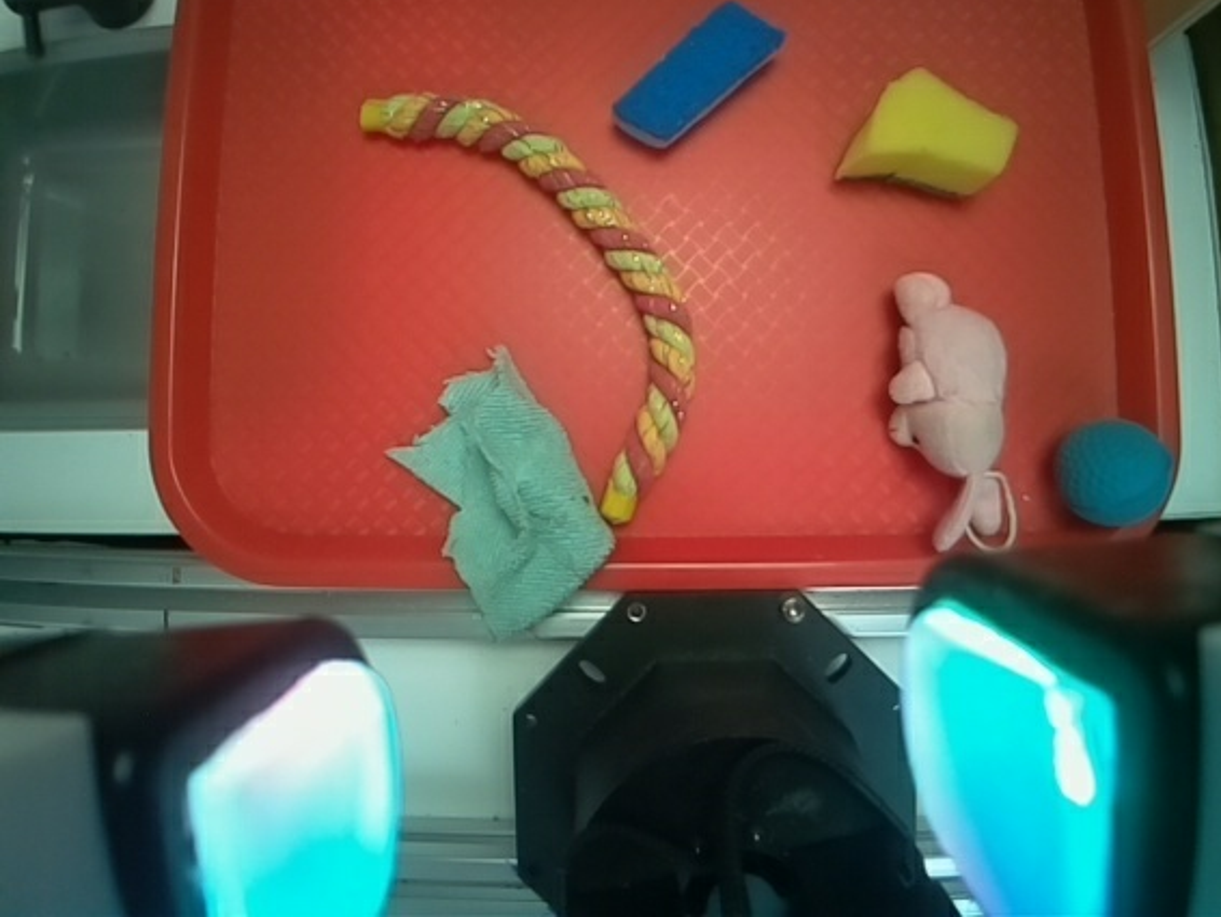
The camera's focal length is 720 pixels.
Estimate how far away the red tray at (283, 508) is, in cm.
29.4
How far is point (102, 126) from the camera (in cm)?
28.7
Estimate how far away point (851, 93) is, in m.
0.294
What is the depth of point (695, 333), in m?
0.286
